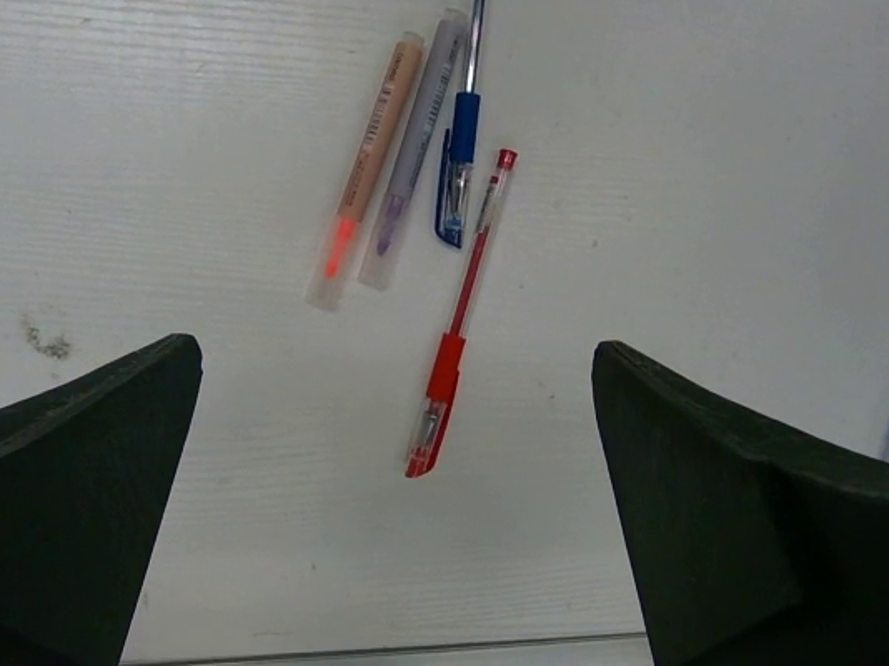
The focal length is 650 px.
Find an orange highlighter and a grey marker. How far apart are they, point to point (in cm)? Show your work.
Orange highlighter: pixel (370, 167), depth ~ 26.9 cm
Grey marker: pixel (420, 150), depth ~ 27.1 cm
Offset across the image ~ 2.2 cm
Depth offset = 27.1 - 26.9 = 0.2 cm
Distance = sqrt(offset across the image**2 + depth offset**2) = sqrt(2.2**2 + 0.2**2) = 2.2 cm
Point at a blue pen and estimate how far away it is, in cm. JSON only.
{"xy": [468, 50], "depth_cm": 27.4}
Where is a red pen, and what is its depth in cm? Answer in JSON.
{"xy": [460, 317], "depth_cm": 28.5}
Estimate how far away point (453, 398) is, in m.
0.290
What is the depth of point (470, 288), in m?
0.284
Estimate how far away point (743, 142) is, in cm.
30.3
